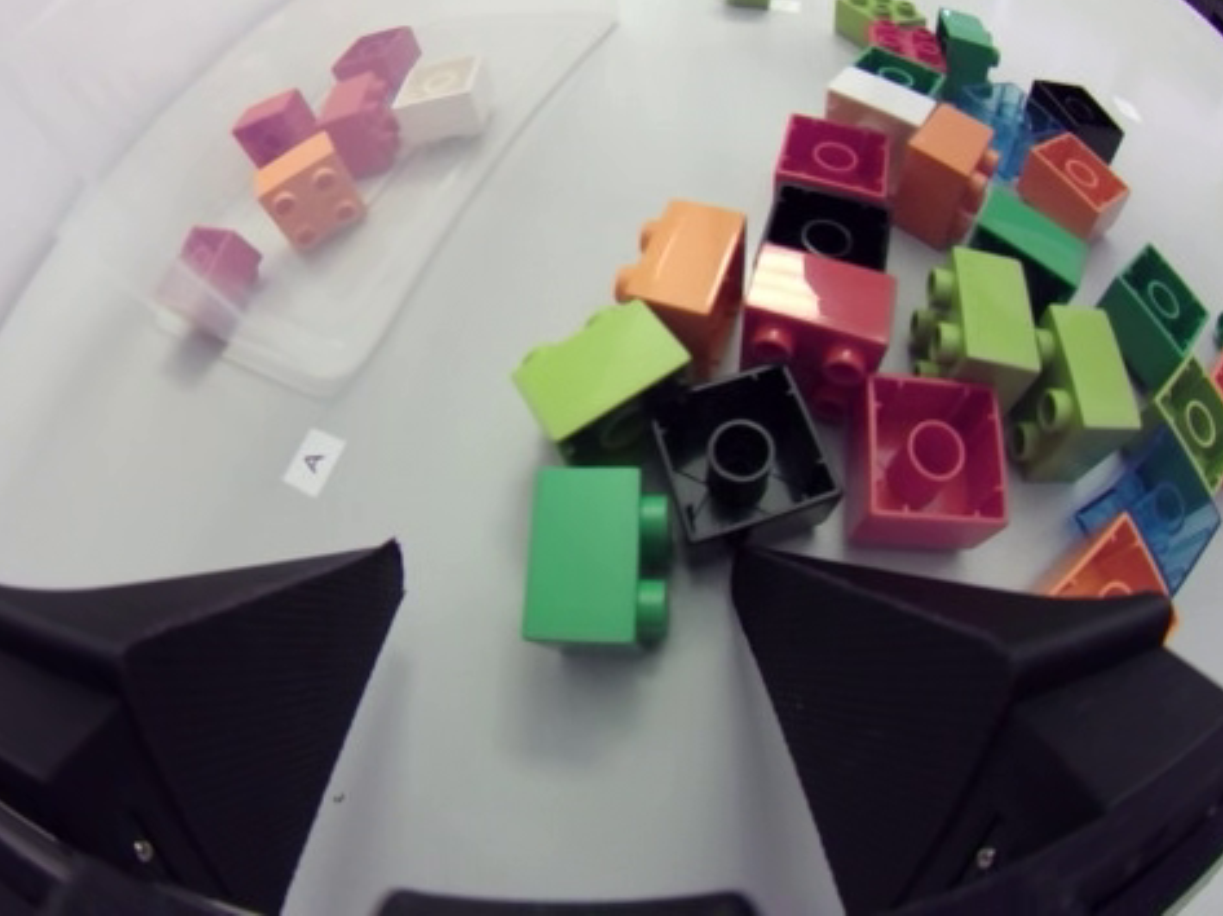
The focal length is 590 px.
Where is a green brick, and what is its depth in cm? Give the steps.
Position in the image: (598, 555)
Edges: (593, 643), (603, 470)
Apparent size = sqrt((603 - 593)^2 + (643 - 470)^2) = 173 px
True size: about 3.0 cm
Depth = focal length * true size / apparent size = 590 * 3.0 / 173 = 10.2 cm
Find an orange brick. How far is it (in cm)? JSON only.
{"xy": [947, 166], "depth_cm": 12.3}
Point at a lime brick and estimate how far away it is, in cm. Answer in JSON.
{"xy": [970, 329], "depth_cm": 10.0}
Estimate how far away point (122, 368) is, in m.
0.203
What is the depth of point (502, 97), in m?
0.214
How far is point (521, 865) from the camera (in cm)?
9.7
